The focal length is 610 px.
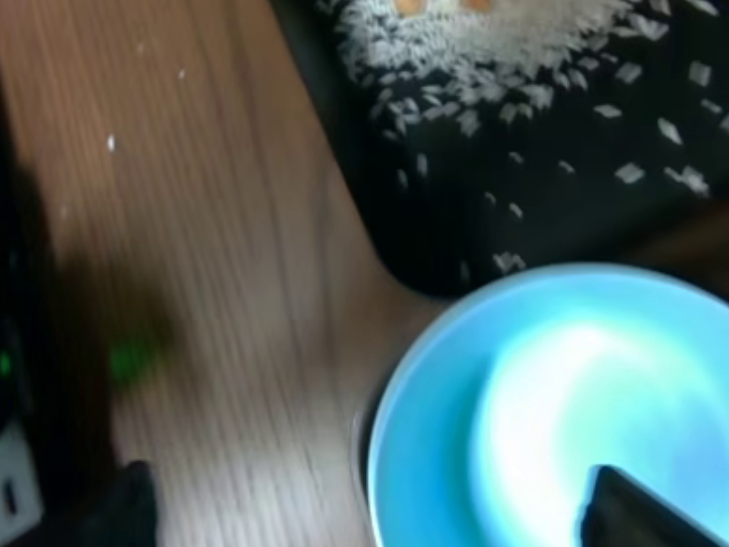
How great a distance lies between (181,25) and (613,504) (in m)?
0.268

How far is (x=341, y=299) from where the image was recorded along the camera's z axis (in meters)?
0.234

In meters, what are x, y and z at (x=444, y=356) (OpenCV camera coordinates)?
(0.024, 0.025, 0.183)

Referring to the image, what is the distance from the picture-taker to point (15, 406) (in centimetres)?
25.4

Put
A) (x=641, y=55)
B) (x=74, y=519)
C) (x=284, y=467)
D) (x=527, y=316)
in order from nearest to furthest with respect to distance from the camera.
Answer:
(x=74, y=519), (x=527, y=316), (x=641, y=55), (x=284, y=467)

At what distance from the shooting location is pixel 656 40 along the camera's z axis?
206 millimetres

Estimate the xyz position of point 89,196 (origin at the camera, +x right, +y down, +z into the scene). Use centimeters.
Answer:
(-12.8, -3.6, 28.4)

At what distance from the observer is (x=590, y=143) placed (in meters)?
0.209

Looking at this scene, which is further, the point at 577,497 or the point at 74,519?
the point at 577,497

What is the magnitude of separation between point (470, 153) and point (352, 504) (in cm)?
13.6

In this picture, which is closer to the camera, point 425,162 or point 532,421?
point 532,421

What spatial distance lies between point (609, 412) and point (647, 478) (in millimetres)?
23

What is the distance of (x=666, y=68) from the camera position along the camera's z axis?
0.670ft

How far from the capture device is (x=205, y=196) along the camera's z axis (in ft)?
0.856

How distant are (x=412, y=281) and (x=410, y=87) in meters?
0.074

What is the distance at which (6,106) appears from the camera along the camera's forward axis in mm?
309

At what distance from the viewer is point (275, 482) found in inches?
9.19

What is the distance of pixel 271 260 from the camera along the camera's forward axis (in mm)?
246

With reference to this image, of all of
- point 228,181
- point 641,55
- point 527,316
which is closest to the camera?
point 527,316

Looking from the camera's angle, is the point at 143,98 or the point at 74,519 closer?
the point at 74,519

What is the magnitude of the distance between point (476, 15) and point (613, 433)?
0.155m

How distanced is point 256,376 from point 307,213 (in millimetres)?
68

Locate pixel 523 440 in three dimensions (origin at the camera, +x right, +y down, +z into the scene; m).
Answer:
(0.053, 0.056, 0.202)
